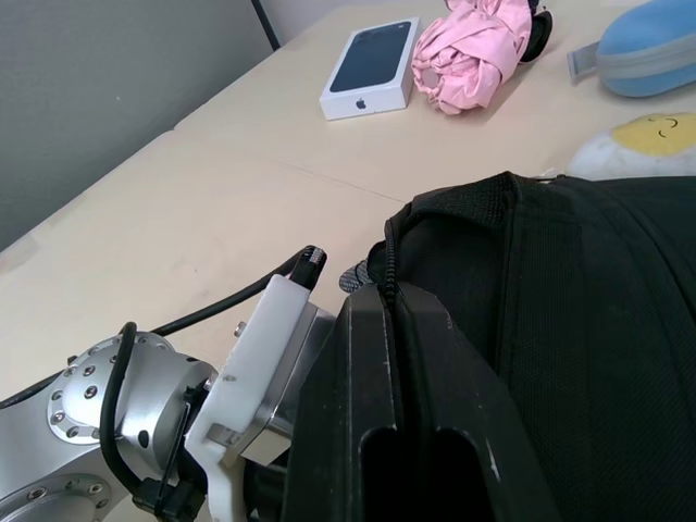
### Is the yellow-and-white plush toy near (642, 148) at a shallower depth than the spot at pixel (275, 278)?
Nope.

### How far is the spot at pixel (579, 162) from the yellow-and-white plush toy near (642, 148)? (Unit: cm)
Roughly 3.8 centimeters.

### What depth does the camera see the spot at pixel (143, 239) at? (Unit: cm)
Roughly 43.4 centimeters.

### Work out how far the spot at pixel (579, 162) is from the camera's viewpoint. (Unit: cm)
Roughly 29.6 centimeters.

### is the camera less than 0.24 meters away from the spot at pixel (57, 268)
Nope.

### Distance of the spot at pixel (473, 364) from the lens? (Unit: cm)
Roughly 6.6 centimeters.

